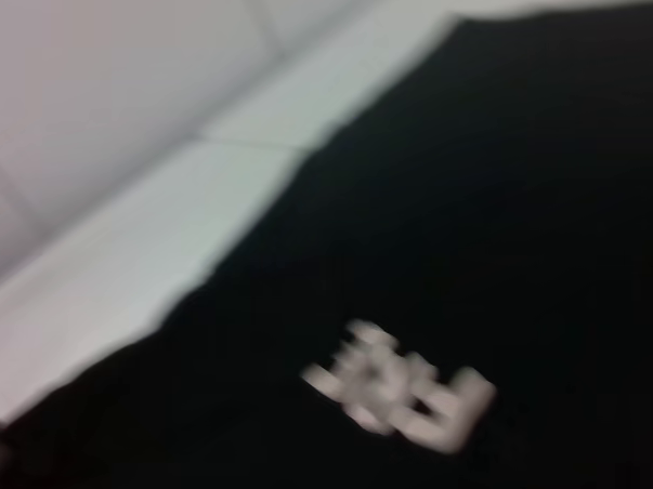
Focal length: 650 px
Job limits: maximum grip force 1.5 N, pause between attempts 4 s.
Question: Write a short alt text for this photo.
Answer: A blurry view of a small, pale, irregular object with openings in it, lying on a dark surface beside a white area.

Question: what is distance between the spot near 104,76 and pixel 329,37
Answer: 34cm

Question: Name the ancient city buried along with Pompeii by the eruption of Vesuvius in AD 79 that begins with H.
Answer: Herculaneum

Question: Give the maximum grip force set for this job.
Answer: The maximum grip force is 1.5 N.

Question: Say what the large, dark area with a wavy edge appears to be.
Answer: It looks like a black cloth or similar dark sheet spread over a pale surface.

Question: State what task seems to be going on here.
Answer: The camera may be approaching a small pale object to pick it up, but the blurry view doesn't make the task certain.

Question: Pick the nearer of pixel 586,261 and pixel 106,153.
Answer: pixel 586,261

